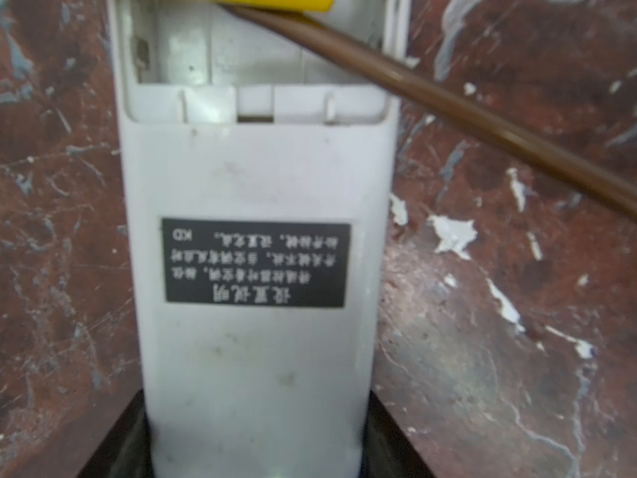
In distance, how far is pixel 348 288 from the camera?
7.0 cm

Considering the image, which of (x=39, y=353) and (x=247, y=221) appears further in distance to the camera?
(x=39, y=353)

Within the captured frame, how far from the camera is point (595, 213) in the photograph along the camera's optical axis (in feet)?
0.296

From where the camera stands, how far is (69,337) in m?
0.088

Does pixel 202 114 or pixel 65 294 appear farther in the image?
pixel 65 294

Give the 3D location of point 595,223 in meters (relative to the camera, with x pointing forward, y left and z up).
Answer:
(0.091, -0.063, 0.004)

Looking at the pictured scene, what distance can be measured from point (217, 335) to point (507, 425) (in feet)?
0.290

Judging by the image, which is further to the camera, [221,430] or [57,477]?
[57,477]

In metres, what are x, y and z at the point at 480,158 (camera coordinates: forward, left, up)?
(0.083, -0.036, 0.017)

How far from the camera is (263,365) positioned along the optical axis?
7.2 cm

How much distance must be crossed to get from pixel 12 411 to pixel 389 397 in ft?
0.380

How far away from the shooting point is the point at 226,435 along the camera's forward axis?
7.7 cm

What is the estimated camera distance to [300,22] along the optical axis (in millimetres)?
63

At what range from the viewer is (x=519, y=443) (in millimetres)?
111

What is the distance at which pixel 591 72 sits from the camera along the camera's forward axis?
8.0cm

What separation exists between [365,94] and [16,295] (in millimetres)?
103
